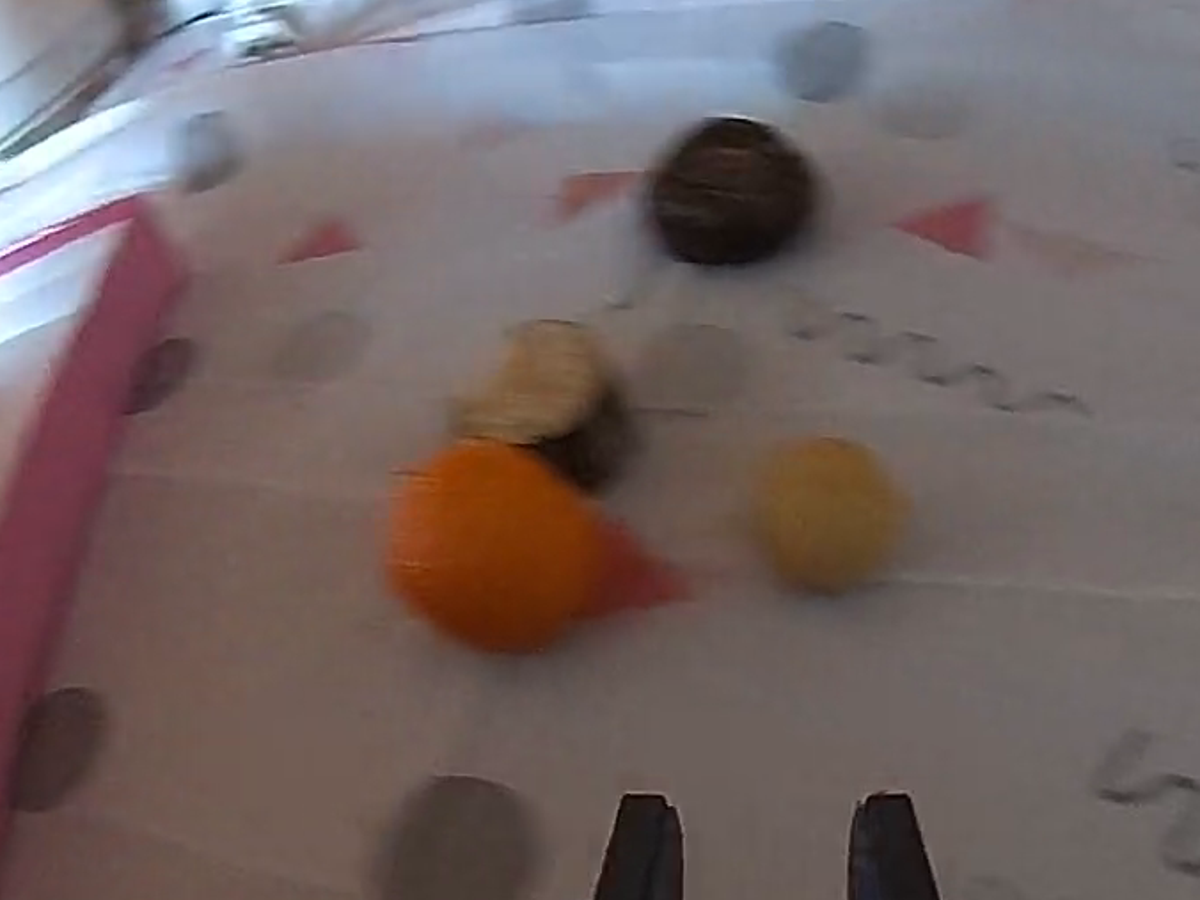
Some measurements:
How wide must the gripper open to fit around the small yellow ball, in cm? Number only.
2.6
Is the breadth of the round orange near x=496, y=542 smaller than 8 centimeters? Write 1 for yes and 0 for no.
1
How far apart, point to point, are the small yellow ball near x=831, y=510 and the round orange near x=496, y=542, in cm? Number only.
5.8
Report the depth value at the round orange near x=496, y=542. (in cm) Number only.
18.1
